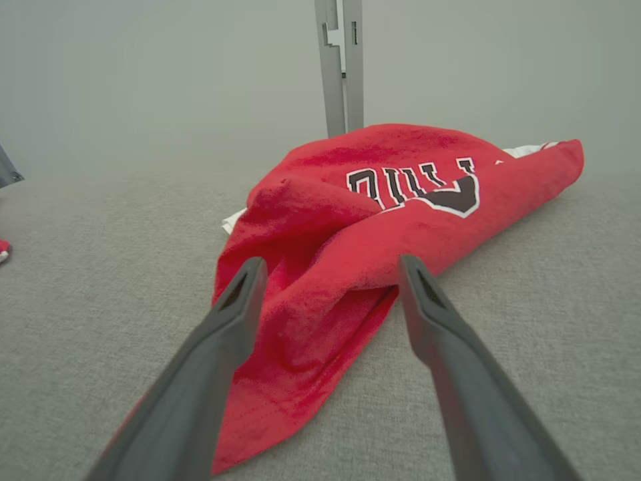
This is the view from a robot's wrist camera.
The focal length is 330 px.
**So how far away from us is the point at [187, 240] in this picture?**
Around 29.3 cm.

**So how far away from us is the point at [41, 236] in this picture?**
Around 33.1 cm.

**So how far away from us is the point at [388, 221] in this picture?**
Around 19.0 cm.

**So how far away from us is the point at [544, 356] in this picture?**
Around 17.5 cm.

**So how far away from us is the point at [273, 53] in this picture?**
Around 62.6 cm.

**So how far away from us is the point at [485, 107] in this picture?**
Around 59.0 cm.

